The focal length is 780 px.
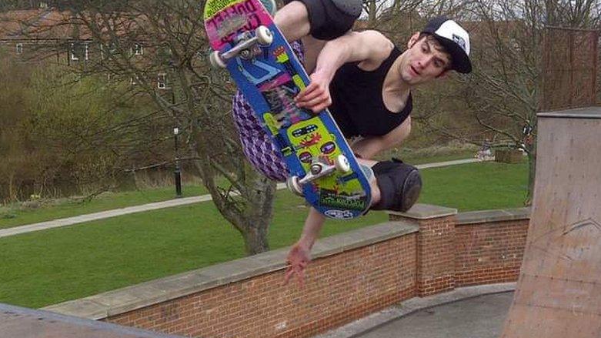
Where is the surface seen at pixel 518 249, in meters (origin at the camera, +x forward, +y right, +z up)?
(13.47, 3.74, -1.39)

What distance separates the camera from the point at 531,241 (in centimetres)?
855

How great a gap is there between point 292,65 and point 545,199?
6.24 meters

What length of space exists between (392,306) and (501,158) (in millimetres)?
19068

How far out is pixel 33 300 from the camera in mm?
11794

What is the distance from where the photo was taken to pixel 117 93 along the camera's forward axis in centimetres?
1732

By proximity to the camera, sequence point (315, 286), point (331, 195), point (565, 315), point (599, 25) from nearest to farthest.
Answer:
point (331, 195) → point (565, 315) → point (315, 286) → point (599, 25)

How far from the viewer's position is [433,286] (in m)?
12.7

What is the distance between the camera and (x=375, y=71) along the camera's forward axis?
11.0 ft

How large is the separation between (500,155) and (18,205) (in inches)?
699

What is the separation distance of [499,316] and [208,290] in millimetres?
5190

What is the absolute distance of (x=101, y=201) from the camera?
72.2ft

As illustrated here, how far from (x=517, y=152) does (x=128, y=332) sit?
26.5 m

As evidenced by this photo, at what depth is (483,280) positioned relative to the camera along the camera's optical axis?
13390mm

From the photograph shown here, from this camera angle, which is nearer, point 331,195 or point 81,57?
point 331,195

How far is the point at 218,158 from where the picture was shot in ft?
45.5

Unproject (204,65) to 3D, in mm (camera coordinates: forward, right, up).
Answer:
(12217, -1509, 1629)

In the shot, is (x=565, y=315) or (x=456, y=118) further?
(x=456, y=118)

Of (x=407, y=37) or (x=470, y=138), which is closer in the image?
(x=407, y=37)

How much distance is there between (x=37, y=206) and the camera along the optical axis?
2087 cm

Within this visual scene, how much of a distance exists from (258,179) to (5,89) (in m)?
15.4

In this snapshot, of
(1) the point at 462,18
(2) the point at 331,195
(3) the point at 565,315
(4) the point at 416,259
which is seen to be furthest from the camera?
(1) the point at 462,18

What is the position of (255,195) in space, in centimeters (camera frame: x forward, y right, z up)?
(1257, -72, -42)
